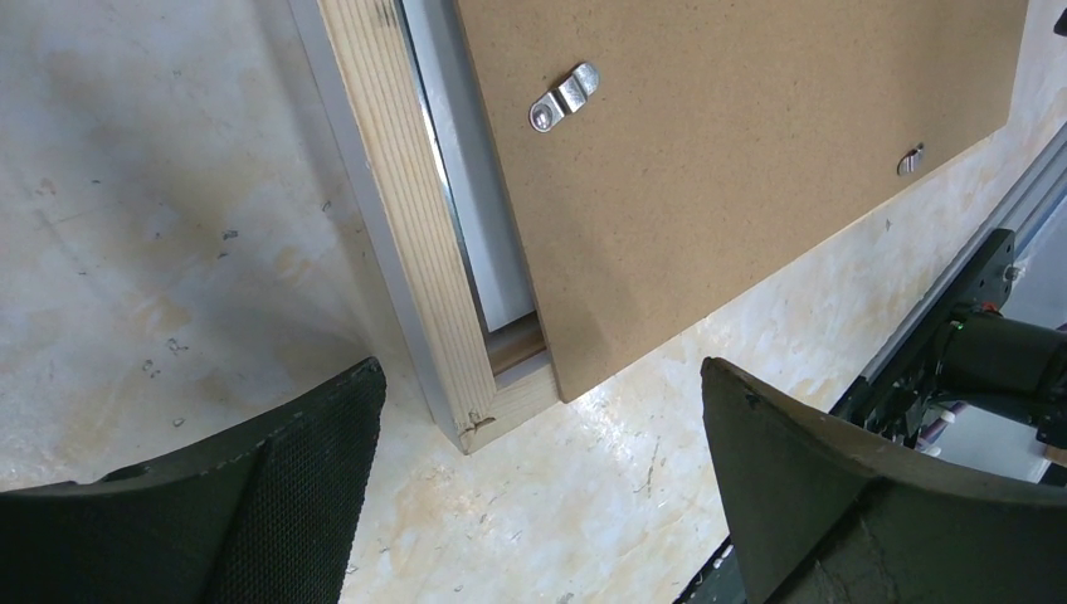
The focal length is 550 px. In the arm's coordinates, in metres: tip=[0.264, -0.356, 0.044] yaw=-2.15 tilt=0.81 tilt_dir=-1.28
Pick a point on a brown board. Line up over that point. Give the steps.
Brown board: at (742, 132)
Where the gripper would land: (522, 360)
Error right in the image ≈ 0.080 m
Error up in the image ≈ 0.064 m
Image right, in the arm's axes = (cos(yaw), sin(yaw)) = (cos(-2.15), sin(-2.15)) = (-0.547, -0.837)
Image up, in the arm's axes = (-sin(yaw), cos(yaw)) = (0.837, -0.547)
Move = error right * image right + error up * image up = 0.080 * (-0.547, -0.837) + 0.064 * (0.837, -0.547) = (0.010, -0.102) m
Target = tip + move = (0.264, -0.356) + (0.010, -0.102) = (0.274, -0.458) m
Length of the move = sqrt(0.010^2 + (-0.102)^2) = 0.102 m
Lined up to begin with (within 0.02 m)? 0.102 >= 0.02, so no
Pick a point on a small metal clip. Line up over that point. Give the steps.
Small metal clip: at (565, 100)
Where the gripper would land: (522, 360)
Error right in the image ≈ 0.008 m
Error up in the image ≈ 0.071 m
Image right, in the arm's axes = (cos(yaw), sin(yaw)) = (cos(-2.15), sin(-2.15)) = (-0.547, -0.837)
Image up, in the arm's axes = (-sin(yaw), cos(yaw)) = (0.837, -0.547)
Move = error right * image right + error up * image up = 0.008 * (-0.547, -0.837) + 0.071 * (0.837, -0.547) = (0.055, -0.046) m
Target = tip + move = (0.264, -0.356) + (0.055, -0.046) = (0.319, -0.402) m
Length of the move = sqrt(0.055^2 + (-0.046)^2) = 0.072 m
Lined up to begin with (within 0.02 m)? 0.072 >= 0.02, so no
